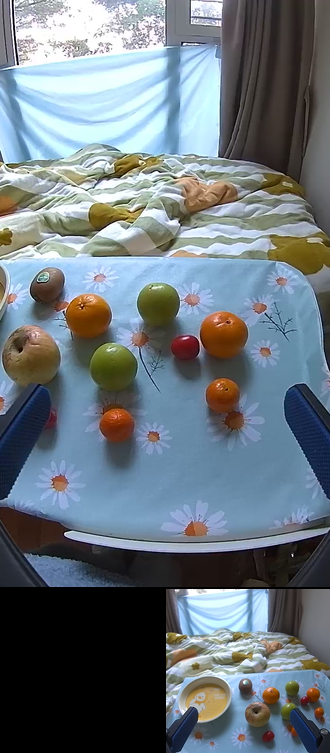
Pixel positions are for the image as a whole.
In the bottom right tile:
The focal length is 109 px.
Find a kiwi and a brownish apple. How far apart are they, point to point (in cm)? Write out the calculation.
Kiwi: at (245, 685), depth ≈ 38.6 cm
Brownish apple: at (257, 714), depth ≈ 28.1 cm
Gap in the image plane ≈ 7.9 cm
Depth gap = 38.6 - 28.1 = 10.5 cm
Distance = √(gap in the image plane² + depth gap²) = √(7.9² + 10.5²) = 13.1 cm
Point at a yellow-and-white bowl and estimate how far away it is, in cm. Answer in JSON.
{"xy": [205, 699], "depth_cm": 37.4}
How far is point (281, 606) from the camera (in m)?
1.155
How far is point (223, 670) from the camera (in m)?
0.763
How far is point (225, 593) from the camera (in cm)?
114.2
